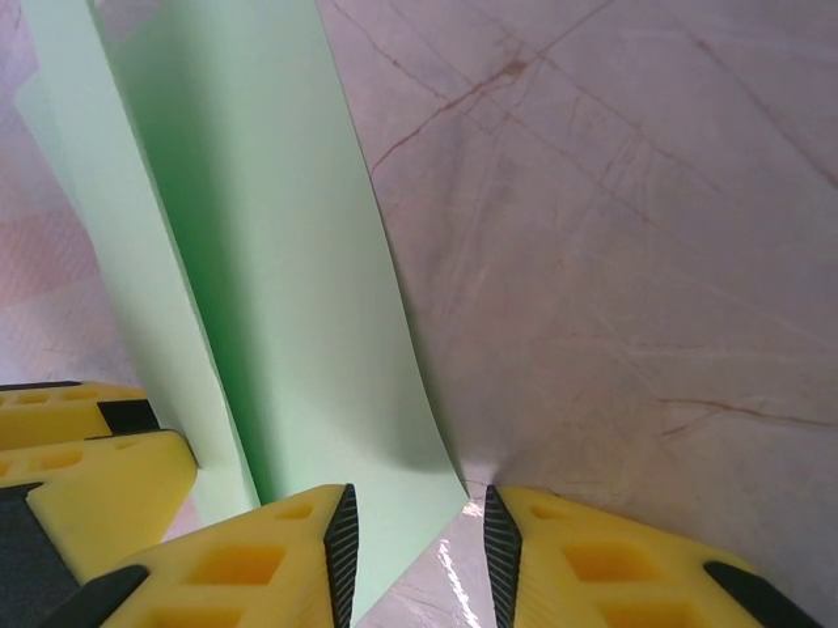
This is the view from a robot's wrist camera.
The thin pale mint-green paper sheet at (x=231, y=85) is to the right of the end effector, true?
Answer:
no
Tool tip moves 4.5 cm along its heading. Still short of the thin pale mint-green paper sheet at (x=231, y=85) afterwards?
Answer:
no
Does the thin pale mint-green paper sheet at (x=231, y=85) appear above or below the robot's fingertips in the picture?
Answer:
above
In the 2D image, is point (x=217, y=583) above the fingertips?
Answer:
no
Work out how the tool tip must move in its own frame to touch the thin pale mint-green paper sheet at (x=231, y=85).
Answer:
left 3.2 cm, up 6.9 cm, forward 2.7 cm
